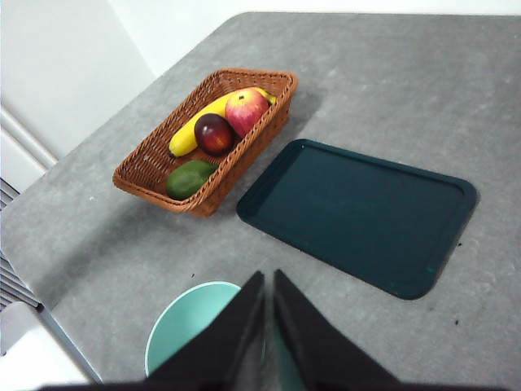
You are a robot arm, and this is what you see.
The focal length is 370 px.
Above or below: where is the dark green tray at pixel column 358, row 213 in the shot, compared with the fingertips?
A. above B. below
A

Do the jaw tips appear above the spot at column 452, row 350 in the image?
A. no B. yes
B

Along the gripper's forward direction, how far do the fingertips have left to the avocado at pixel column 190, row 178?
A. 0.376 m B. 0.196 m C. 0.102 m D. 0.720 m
A

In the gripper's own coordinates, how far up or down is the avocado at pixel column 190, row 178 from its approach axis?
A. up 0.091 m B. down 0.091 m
B

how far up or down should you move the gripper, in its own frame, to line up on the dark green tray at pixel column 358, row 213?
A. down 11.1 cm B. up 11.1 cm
A

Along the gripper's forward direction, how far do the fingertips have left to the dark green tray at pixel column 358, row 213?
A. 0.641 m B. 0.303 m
B

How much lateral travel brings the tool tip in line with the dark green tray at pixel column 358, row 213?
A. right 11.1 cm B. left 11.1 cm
A

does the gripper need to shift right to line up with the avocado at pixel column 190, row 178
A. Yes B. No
B

